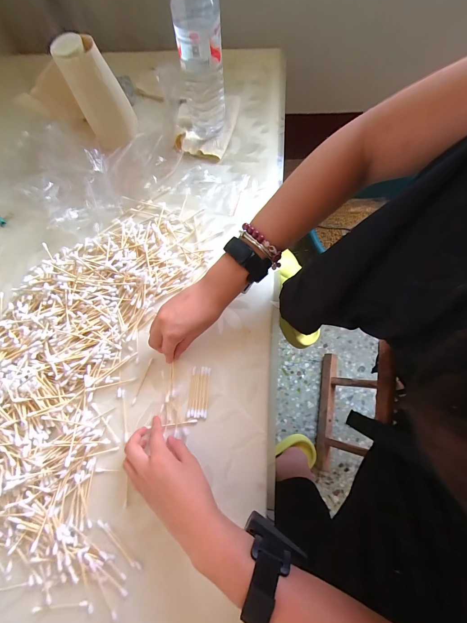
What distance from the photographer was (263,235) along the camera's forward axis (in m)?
0.30

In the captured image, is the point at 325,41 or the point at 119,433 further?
the point at 325,41

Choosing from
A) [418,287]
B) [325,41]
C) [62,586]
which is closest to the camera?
[418,287]

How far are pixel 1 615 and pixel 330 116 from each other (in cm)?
115.4

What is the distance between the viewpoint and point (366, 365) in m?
0.74

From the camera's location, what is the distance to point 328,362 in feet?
2.40

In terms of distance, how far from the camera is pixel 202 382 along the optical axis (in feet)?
1.17

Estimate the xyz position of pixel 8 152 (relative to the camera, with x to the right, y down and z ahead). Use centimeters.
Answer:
(-40.1, -28.1, 46.0)

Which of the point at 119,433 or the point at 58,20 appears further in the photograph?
the point at 58,20

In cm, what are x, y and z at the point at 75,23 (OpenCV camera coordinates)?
(-38.8, -69.9, 65.6)

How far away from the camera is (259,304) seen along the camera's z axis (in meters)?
0.40

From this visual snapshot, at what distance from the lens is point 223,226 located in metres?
0.44

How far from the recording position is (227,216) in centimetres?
44.3

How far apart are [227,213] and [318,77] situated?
1.060ft

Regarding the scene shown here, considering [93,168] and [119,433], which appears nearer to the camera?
[119,433]

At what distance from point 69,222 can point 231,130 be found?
0.32 meters

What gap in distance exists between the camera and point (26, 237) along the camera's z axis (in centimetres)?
43.4

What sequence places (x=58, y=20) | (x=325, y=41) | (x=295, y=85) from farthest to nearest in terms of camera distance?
(x=58, y=20) → (x=295, y=85) → (x=325, y=41)

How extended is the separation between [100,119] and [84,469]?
1.766 feet

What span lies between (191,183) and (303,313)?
297 millimetres

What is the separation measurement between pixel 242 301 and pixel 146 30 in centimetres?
75.1

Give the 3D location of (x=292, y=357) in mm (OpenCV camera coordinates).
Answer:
(173, 141, 764)

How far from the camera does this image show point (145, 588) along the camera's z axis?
0.28 metres
